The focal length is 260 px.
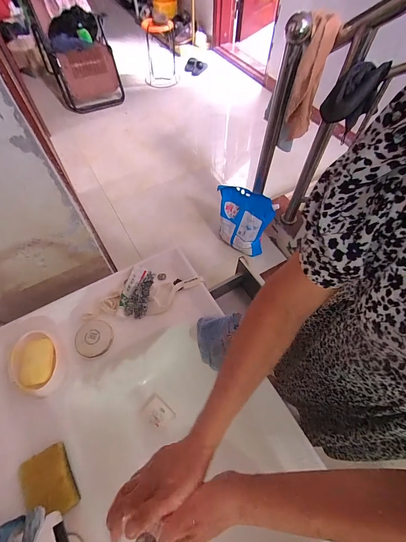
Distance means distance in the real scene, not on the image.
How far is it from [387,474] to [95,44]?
2.703 meters

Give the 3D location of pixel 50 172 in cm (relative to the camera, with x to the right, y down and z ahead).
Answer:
(-25.5, -16.6, 44.1)

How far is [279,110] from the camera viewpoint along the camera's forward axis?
3.466 ft

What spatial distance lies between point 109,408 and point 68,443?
0.294 ft

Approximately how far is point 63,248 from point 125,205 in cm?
108.1

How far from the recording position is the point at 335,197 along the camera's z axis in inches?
9.10

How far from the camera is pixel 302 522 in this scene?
0.912 ft

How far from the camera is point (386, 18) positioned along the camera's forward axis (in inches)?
26.95

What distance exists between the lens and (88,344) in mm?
503

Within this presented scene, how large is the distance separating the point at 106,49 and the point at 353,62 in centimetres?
182.8

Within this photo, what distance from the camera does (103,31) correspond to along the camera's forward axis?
1967 millimetres

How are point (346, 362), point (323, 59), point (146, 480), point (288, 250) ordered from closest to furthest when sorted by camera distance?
point (146, 480) → point (346, 362) → point (323, 59) → point (288, 250)

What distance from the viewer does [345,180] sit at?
22.0cm

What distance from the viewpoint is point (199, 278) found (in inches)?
23.15

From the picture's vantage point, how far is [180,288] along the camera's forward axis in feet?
1.931

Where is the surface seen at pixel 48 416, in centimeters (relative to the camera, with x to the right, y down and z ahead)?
(-27.7, 26.1, 47.3)

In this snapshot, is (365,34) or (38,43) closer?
(365,34)

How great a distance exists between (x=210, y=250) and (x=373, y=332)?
131.3 cm

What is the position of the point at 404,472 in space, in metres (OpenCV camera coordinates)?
(0.230, 0.230, 0.301)

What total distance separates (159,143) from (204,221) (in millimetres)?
943

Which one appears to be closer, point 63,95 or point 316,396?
point 316,396

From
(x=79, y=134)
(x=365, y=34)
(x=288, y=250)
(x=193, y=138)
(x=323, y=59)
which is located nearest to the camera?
(x=365, y=34)
